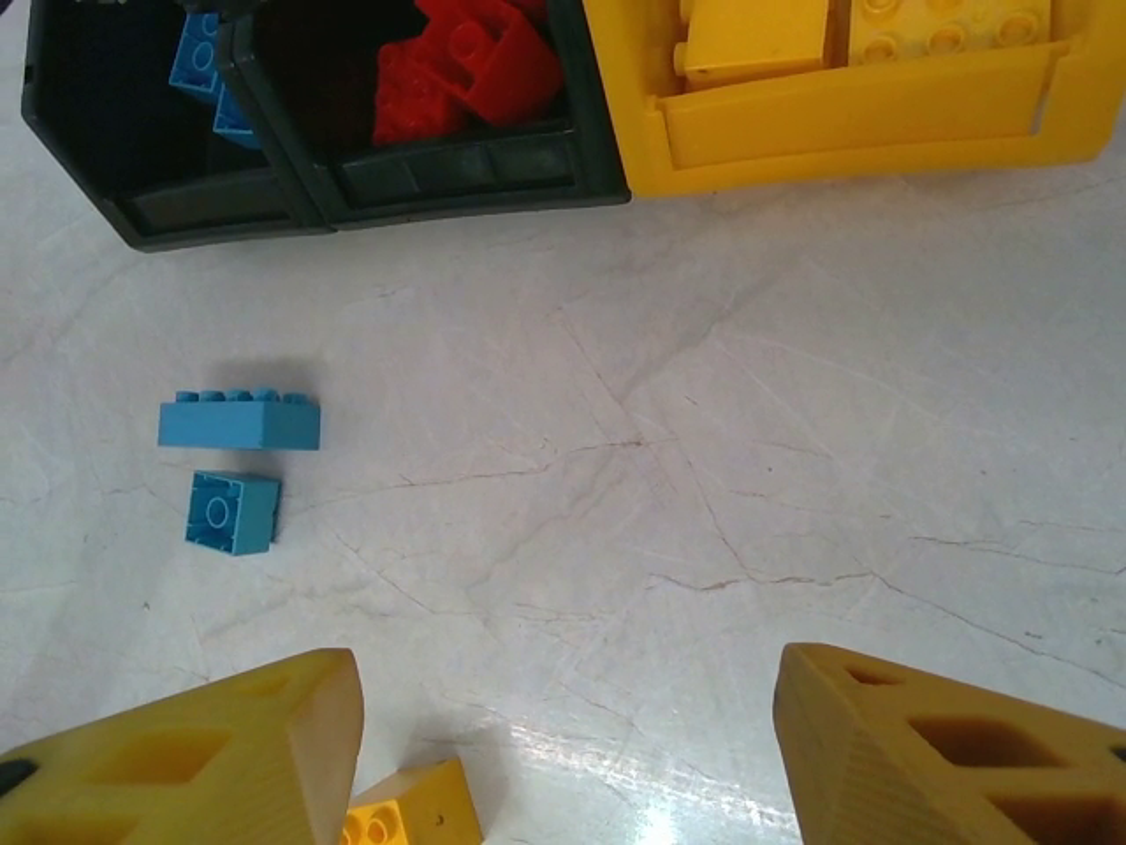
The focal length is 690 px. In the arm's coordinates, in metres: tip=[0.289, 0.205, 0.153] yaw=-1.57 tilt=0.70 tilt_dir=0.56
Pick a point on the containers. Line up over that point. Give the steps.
Containers: at (477, 173)
Spot straight below the gripper: (745, 580)
Error right in the picture ≈ -0.073 m
Error up in the picture ≈ 0.134 m
Picture right, in the arm's axes = (cos(yaw), sin(yaw)) = (cos(-1.57), sin(-1.57)) = (0.001, -1.000)
Picture up, in the arm's axes = (-sin(yaw), cos(yaw)) = (1.000, 0.001)
Move = error right × picture right + error up × picture up = -0.073 × (0.001, -1.000) + 0.134 × (1.000, 0.001) = (0.134, 0.073) m
Target = tip + move = (0.289, 0.205) + (0.134, 0.073) = (0.423, 0.278) m
Length of the move = √(0.134² + 0.073²) = 0.153 m
Lined up before moving (within 0.02 m)? 0.153 ≥ 0.02, so no
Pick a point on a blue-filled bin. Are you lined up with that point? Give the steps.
Blue-filled bin: at (196, 210)
Spot straight below the gripper: (745, 580)
Error right in the picture ≈ -0.215 m
Error up in the picture ≈ 0.152 m
Picture right, in the arm's axes = (cos(yaw), sin(yaw)) = (cos(-1.57), sin(-1.57)) = (0.001, -1.000)
Picture up, in the arm's axes = (-sin(yaw), cos(yaw)) = (1.000, 0.001)
Move = error right × picture right + error up × picture up = -0.215 × (0.001, -1.000) + 0.152 × (1.000, 0.001) = (0.152, 0.215) m
Target = tip + move = (0.289, 0.205) + (0.152, 0.215) = (0.441, 0.420) m
Length of the move = √(0.152² + 0.215²) = 0.263 m
Lined up (within 0.02 m)? 0.263 ≥ 0.02, so no
